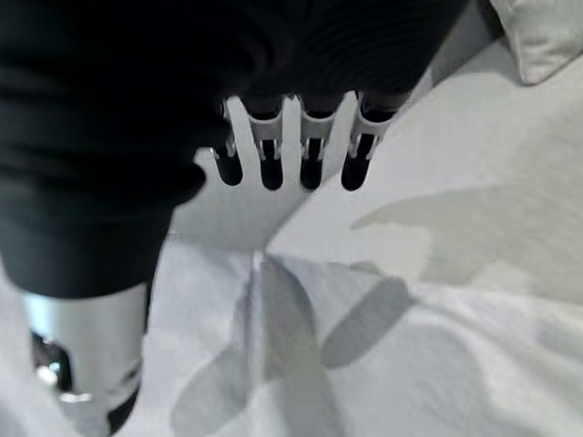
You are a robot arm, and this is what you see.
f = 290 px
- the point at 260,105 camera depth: 0.133 m
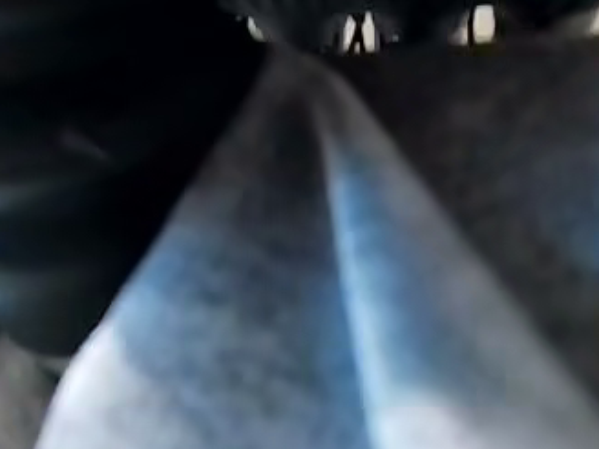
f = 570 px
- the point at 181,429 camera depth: 0.058 m
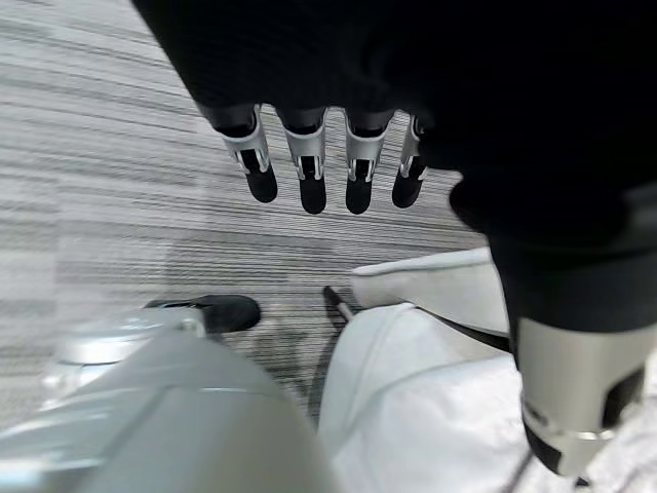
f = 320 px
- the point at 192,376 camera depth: 0.155 m
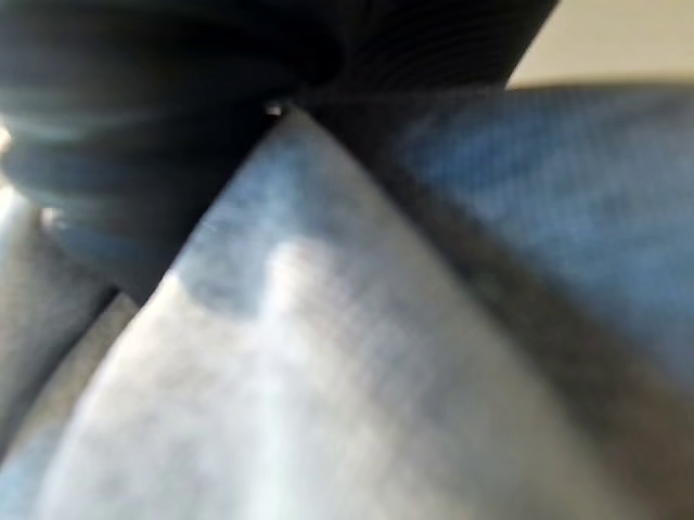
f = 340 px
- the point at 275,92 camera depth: 0.061 m
